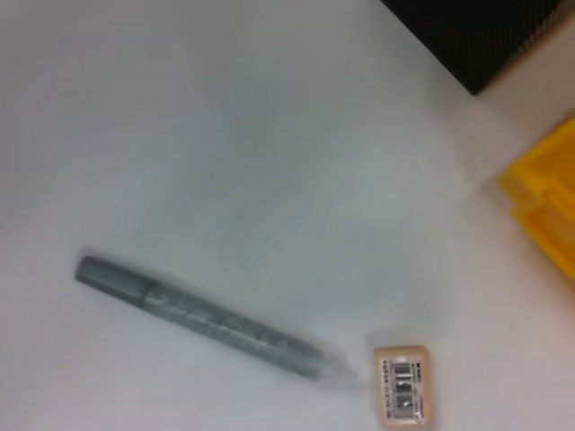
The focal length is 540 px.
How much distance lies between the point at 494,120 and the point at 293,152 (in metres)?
0.094

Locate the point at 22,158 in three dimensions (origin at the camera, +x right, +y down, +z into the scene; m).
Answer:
(-0.126, -0.027, 0.256)

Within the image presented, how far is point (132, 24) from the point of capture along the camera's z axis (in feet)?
0.866

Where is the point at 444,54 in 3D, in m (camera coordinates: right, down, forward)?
(0.069, -0.074, 0.250)

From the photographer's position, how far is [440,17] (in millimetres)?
231

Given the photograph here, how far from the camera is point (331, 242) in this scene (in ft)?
0.810

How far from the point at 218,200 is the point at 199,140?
0.030m

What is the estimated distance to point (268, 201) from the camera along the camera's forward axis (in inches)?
9.84

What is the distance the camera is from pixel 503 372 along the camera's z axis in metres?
0.238

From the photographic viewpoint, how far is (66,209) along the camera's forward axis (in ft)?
0.825

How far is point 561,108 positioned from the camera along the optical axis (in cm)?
25.3

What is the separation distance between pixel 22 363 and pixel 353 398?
0.480ft

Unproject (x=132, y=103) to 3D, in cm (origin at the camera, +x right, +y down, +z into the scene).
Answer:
(-7.6, -5.3, 25.8)

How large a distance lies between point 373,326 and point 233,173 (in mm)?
94

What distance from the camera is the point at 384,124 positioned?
25.4 cm

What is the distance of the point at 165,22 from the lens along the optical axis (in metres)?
0.264

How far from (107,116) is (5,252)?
0.253 feet

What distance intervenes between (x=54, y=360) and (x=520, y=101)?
0.791 ft
